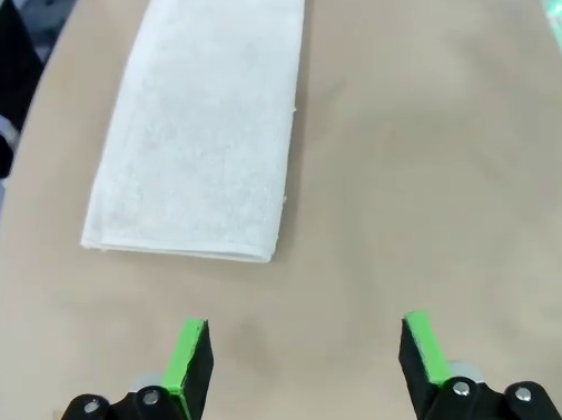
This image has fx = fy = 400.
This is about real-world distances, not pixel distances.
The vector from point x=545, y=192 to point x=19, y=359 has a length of 50.7cm.
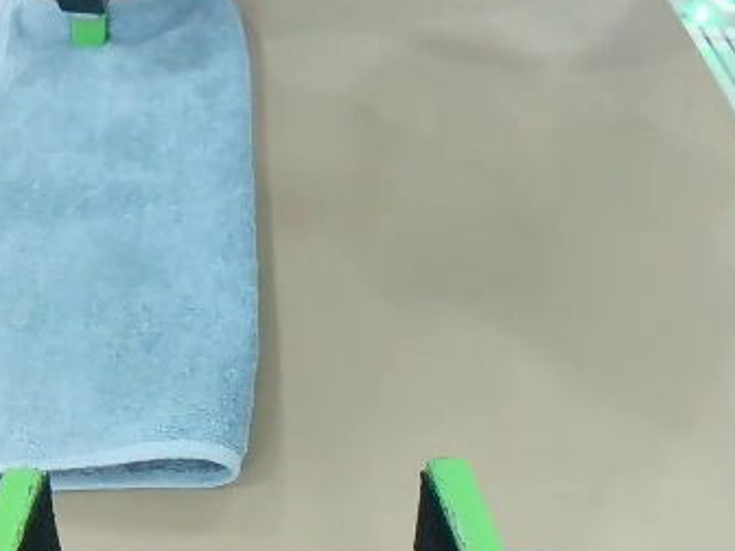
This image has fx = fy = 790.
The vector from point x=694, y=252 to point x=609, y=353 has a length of 9.6cm.
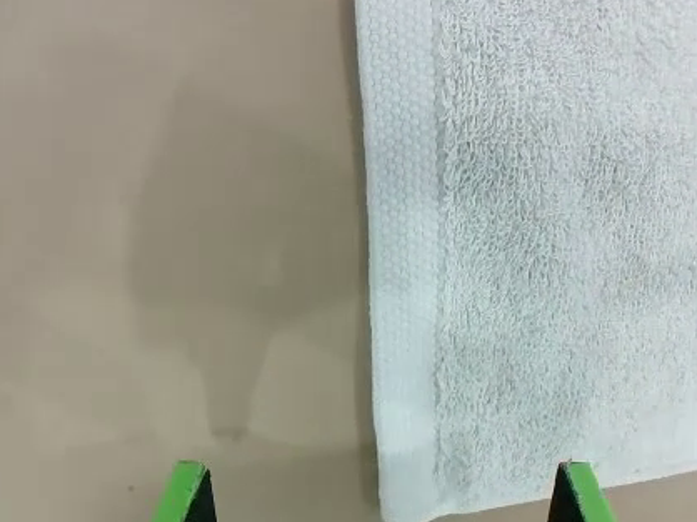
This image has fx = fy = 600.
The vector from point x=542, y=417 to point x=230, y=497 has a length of 9.4cm.
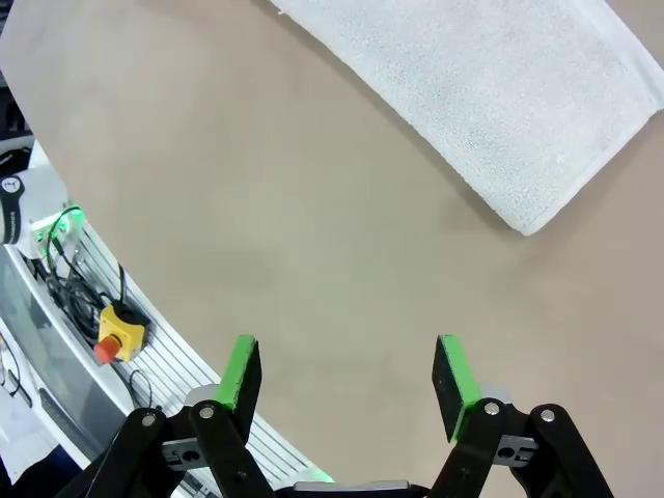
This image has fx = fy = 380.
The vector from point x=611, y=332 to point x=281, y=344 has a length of 28.7cm.
